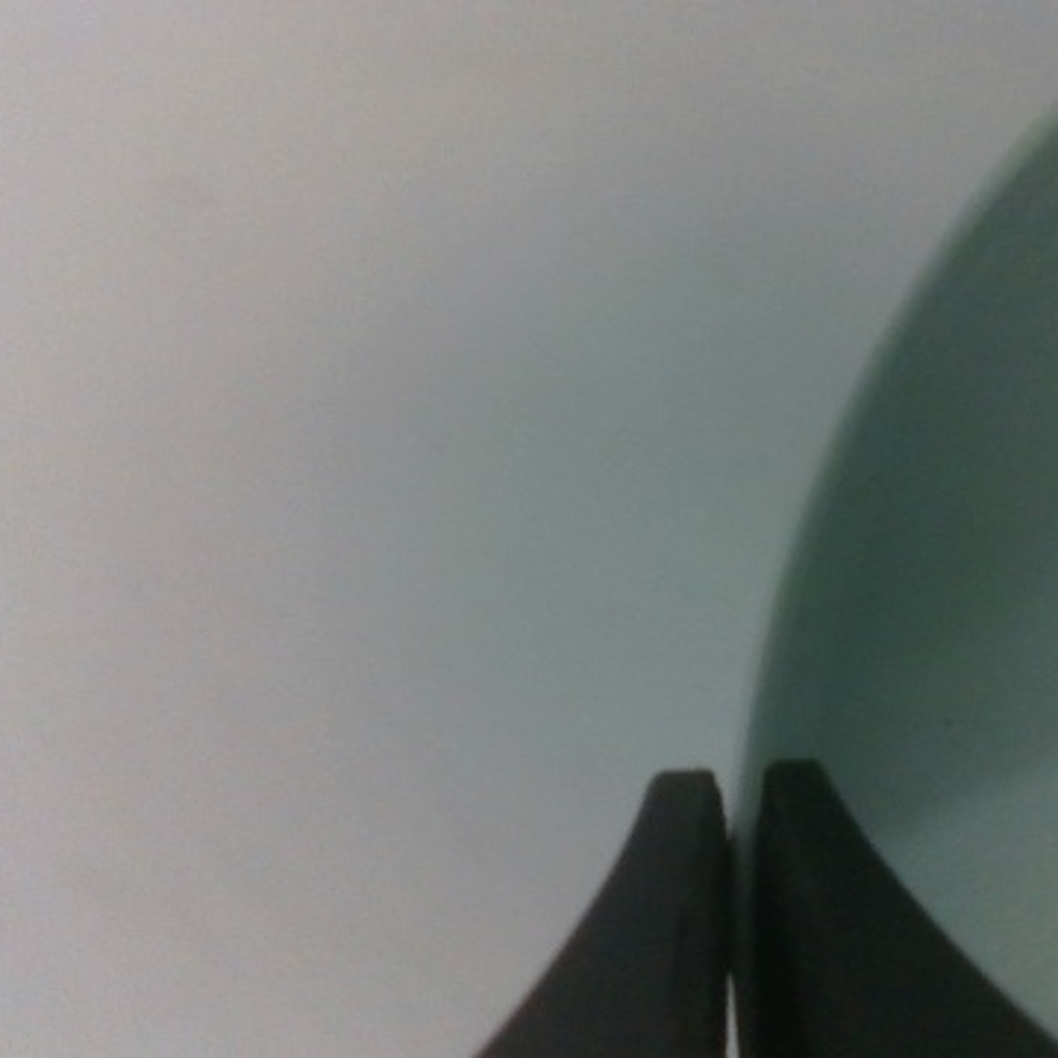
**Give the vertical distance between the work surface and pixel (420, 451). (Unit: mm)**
0

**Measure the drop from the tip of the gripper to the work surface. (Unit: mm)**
161

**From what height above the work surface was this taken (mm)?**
282

